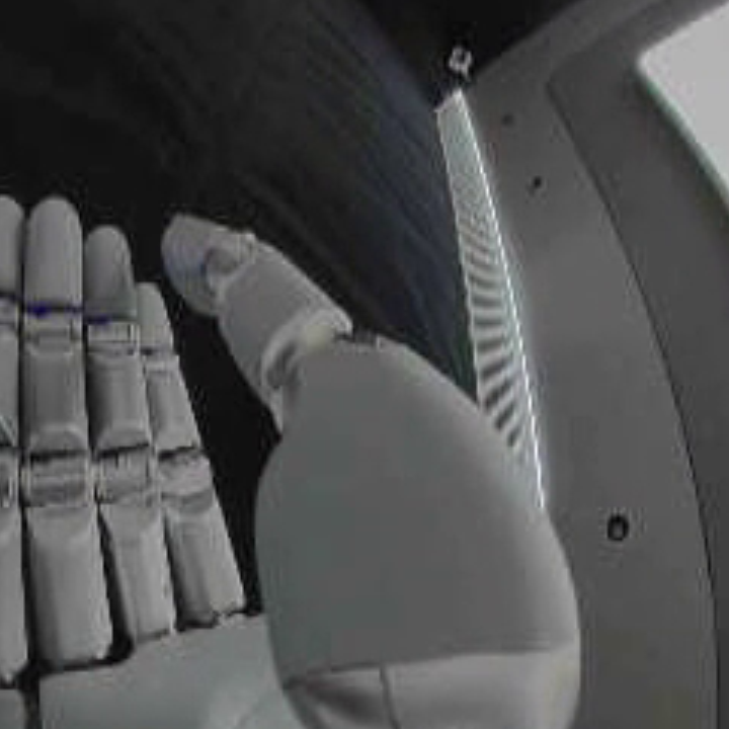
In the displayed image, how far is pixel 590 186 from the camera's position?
1.801 meters

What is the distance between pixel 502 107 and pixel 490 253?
0.935 meters

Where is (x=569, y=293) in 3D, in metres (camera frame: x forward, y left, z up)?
(1.754, -0.933, 0.253)

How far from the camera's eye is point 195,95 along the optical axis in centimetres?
84.0

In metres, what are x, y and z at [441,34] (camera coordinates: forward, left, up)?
(2.683, -0.673, 1.919)

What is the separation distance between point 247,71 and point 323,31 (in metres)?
0.802

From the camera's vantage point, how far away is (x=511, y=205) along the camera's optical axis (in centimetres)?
219.9

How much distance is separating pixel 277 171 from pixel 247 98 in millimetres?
196

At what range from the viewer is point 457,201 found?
257.1 centimetres

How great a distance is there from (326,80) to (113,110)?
1.049 metres

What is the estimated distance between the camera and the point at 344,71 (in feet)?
5.493

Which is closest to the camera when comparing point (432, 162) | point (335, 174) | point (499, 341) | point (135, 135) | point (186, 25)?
point (135, 135)

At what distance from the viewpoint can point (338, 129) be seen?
4.719ft

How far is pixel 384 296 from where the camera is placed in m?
1.371

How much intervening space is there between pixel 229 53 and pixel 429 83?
2.464m

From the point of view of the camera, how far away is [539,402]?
5.633 feet

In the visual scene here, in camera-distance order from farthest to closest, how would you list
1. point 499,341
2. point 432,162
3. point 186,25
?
1. point 432,162
2. point 499,341
3. point 186,25

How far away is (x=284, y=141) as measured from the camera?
1.104 meters

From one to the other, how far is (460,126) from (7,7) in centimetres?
286.2

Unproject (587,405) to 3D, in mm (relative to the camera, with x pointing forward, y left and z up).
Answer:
(1542, -901, -121)

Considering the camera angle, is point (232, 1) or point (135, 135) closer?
point (135, 135)

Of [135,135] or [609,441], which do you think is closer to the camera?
[135,135]

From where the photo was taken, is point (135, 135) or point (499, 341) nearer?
point (135, 135)
